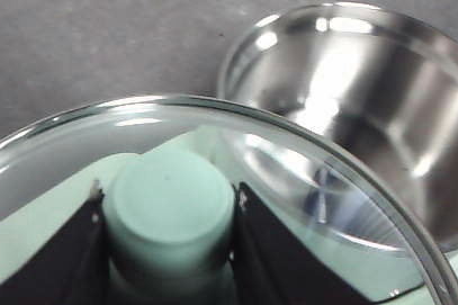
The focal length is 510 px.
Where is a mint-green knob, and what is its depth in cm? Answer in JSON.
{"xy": [168, 204], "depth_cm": 10.8}
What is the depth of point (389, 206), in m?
0.155
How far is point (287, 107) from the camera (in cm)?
32.7
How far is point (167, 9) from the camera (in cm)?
51.4
